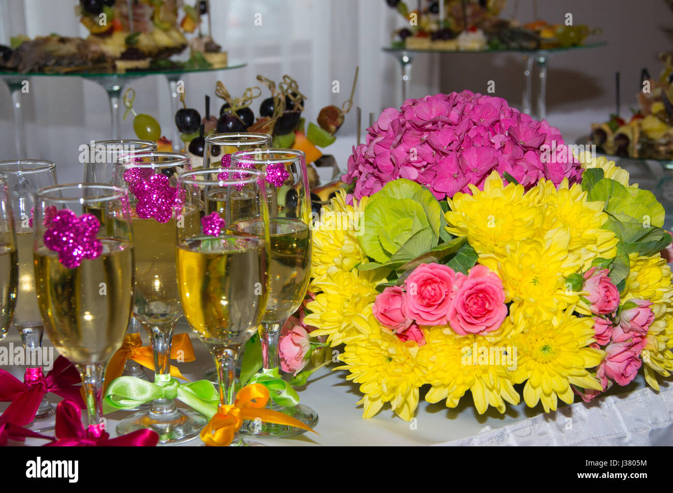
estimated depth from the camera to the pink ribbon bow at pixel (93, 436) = 65 centimeters
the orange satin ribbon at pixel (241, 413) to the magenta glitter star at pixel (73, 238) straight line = 16 centimeters
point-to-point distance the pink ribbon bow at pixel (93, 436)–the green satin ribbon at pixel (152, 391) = 8 centimeters
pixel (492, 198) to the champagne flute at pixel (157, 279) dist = 23 centimeters
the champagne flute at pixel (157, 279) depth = 70 centimeters
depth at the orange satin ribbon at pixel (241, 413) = 69 centimeters
